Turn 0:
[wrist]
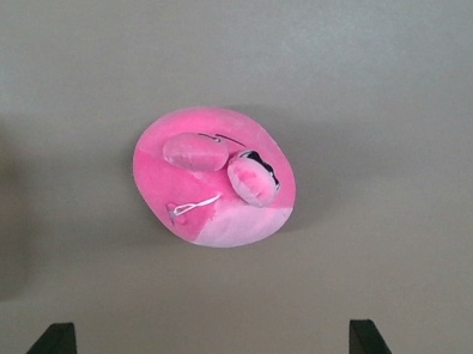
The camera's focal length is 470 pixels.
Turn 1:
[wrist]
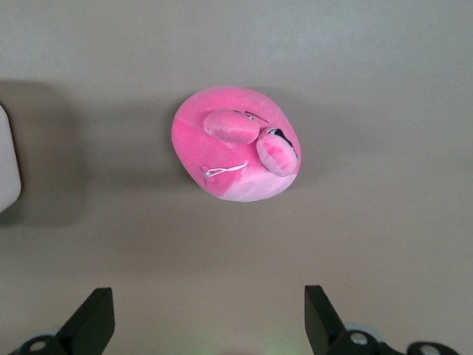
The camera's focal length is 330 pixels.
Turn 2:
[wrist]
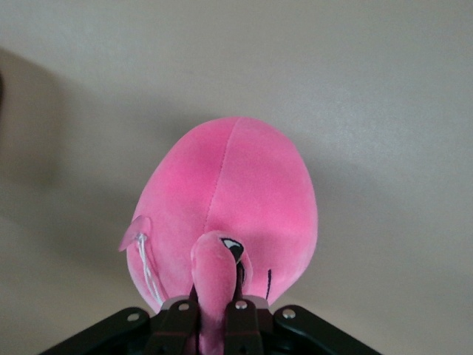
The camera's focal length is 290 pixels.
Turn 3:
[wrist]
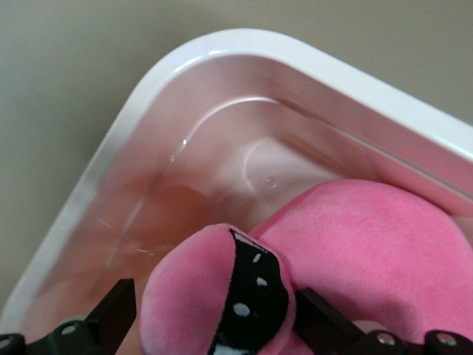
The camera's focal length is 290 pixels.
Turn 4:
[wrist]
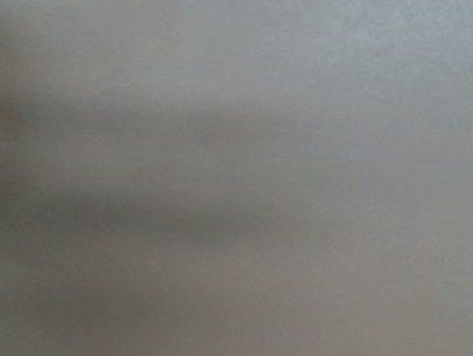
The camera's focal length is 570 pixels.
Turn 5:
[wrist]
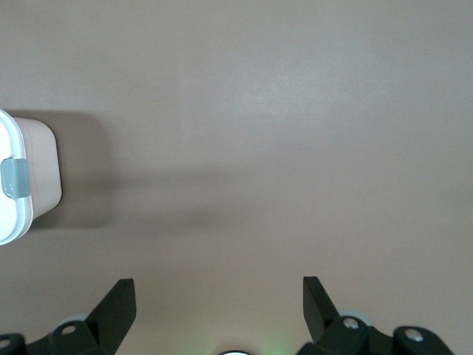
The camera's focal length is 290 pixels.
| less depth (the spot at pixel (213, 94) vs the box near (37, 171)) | the box near (37, 171) |
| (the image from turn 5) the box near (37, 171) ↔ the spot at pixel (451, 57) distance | 811 mm |
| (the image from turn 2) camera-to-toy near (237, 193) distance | 172 mm |
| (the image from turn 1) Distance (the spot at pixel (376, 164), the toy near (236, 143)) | 288 mm |
